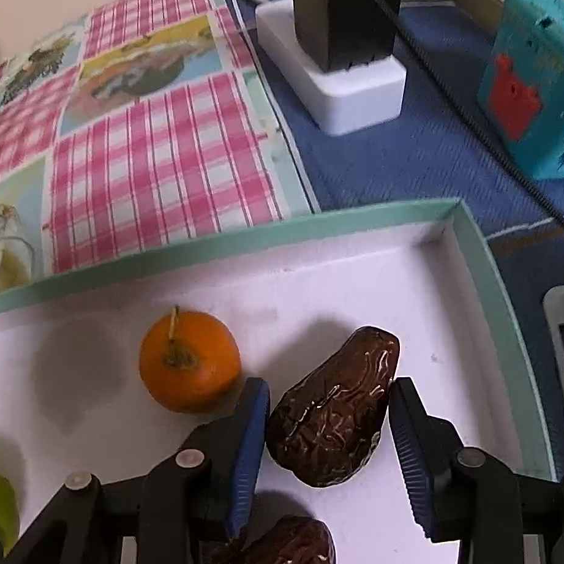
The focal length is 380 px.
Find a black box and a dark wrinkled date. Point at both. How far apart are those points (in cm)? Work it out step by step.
Black box: pixel (342, 29), depth ~ 13.4 cm
Dark wrinkled date: pixel (325, 425), depth ~ 10.1 cm
Gap across the image ~ 15.1 cm
Depth gap = 13.4 - 10.1 = 3.3 cm
Distance = sqrt(gap across the image**2 + depth gap**2) = sqrt(15.1**2 + 3.3**2) = 15.5 cm
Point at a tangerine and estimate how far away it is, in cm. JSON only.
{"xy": [189, 353], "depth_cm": 10.9}
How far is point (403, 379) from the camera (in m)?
0.111
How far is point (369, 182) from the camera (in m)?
0.165
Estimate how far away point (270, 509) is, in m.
0.117
